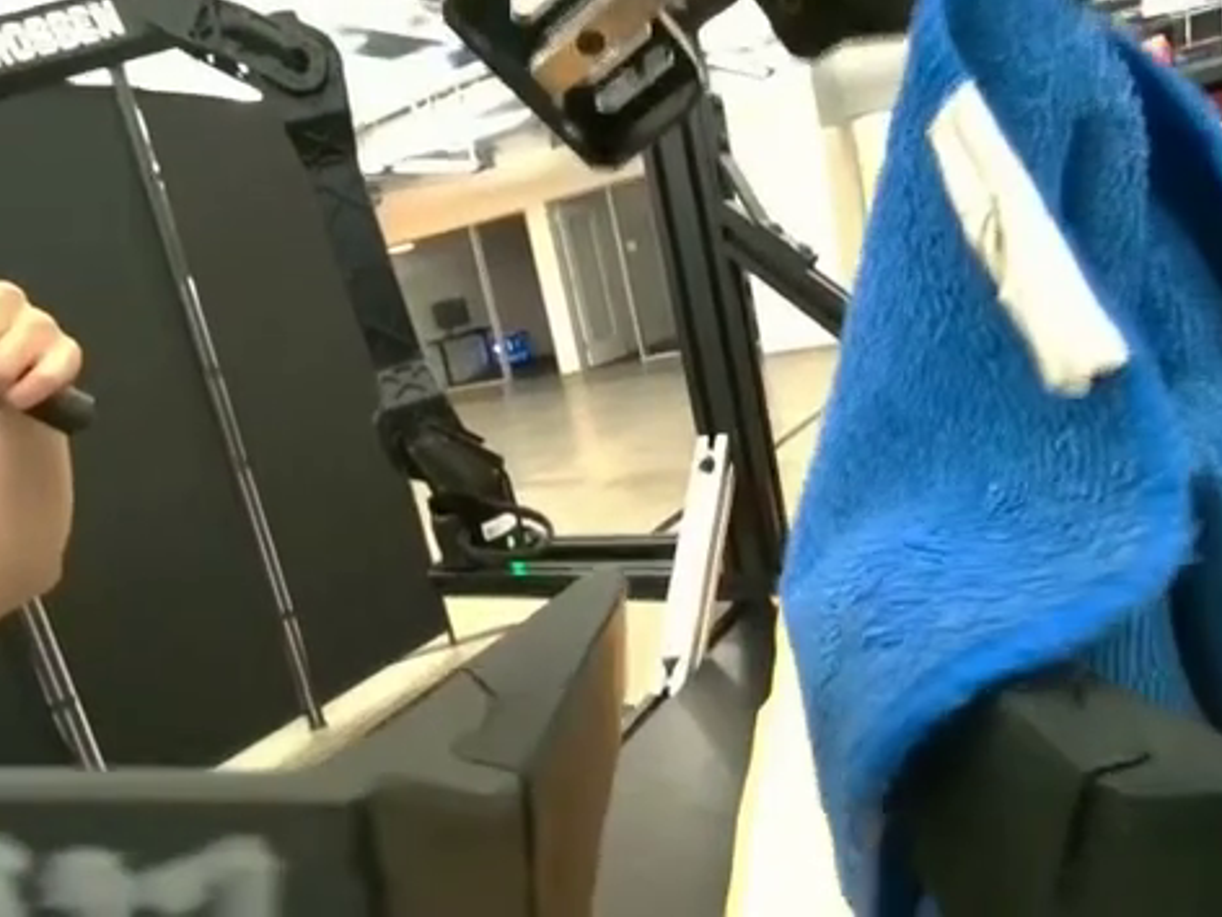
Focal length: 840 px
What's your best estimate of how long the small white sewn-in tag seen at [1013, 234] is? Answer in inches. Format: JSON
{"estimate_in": 1.4}
